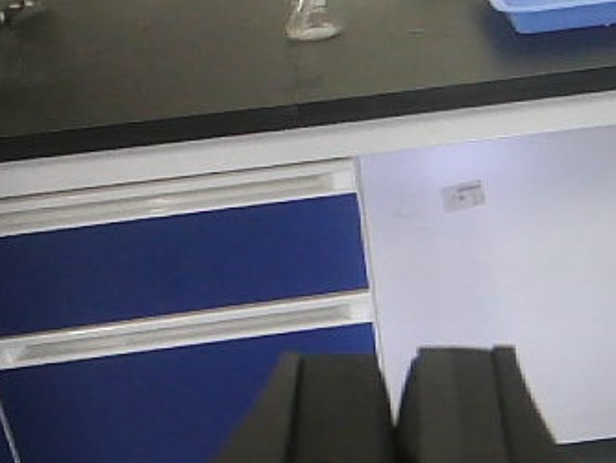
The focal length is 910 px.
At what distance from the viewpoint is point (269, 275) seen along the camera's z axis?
2.958ft

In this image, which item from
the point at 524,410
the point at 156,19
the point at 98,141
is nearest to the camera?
the point at 524,410

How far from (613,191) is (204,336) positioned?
0.63 metres

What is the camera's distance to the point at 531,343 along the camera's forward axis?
1348 millimetres

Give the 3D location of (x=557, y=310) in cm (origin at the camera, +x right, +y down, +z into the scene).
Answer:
(36.7, 11.7, 132.1)

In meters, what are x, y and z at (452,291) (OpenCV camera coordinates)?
(0.209, 0.088, 1.311)

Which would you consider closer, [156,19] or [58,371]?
[58,371]

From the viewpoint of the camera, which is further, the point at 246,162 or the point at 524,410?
the point at 246,162

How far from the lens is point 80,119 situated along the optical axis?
84.6 centimetres

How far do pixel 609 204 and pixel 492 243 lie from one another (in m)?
0.17

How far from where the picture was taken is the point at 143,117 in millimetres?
828

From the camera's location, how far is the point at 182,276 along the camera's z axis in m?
0.90

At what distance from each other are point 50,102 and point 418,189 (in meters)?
0.53

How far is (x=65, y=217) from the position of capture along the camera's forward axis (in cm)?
88.0

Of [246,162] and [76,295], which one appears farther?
[76,295]

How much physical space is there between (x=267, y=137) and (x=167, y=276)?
0.589 ft

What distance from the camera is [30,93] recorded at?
0.94m

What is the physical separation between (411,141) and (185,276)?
0.846ft

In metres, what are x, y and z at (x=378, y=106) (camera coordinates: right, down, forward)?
(0.062, -0.111, 0.804)

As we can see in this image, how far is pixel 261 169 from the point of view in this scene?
85.3 cm

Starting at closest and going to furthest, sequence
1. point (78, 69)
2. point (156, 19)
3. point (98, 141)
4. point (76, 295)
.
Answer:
point (98, 141)
point (76, 295)
point (78, 69)
point (156, 19)

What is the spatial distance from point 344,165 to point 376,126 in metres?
0.06

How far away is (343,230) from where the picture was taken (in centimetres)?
88.1
